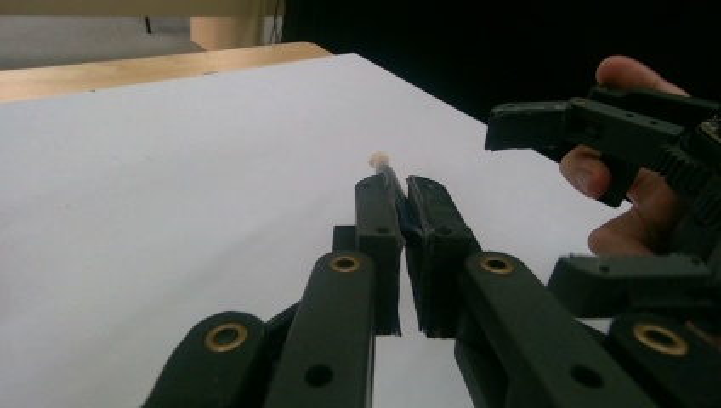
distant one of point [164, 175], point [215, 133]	point [215, 133]
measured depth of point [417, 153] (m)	0.417
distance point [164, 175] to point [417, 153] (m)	0.256
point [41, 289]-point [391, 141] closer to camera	point [41, 289]
